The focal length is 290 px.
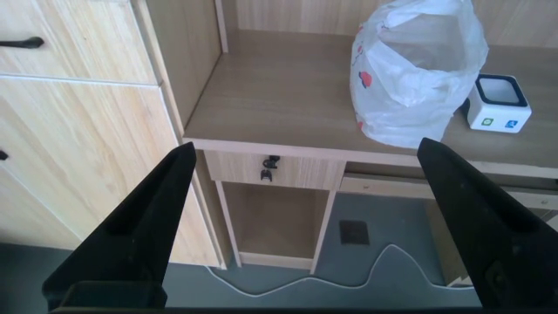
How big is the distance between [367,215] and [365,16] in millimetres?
754

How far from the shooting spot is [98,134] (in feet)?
1.803

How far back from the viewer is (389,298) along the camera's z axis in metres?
1.009

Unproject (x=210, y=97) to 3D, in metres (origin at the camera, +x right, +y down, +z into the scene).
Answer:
(-0.149, -0.143, 0.614)

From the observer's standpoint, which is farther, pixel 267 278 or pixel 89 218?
pixel 267 278

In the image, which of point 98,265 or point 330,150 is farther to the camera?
point 330,150

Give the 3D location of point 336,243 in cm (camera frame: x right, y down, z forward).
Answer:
(22.3, 31.1, 111.5)

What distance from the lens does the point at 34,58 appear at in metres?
0.439

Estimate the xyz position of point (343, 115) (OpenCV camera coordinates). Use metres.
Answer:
(0.131, -0.100, 0.593)

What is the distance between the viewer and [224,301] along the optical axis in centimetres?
98.2

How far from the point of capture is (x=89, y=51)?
42.3 centimetres

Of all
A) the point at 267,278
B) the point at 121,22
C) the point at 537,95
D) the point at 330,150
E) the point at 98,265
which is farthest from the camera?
the point at 267,278

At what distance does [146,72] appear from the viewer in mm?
442

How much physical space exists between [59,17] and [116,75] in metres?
0.096

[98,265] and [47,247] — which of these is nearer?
[98,265]

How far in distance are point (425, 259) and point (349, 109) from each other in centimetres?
79.4

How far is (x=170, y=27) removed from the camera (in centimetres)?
45.3

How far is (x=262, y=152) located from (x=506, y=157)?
0.459 meters

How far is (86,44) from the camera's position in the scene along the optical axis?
415mm

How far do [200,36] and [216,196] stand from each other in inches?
15.99

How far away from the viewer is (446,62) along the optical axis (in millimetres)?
579

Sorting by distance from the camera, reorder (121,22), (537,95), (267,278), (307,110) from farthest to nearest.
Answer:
(267,278), (537,95), (307,110), (121,22)

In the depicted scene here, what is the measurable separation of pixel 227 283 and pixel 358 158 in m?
0.726
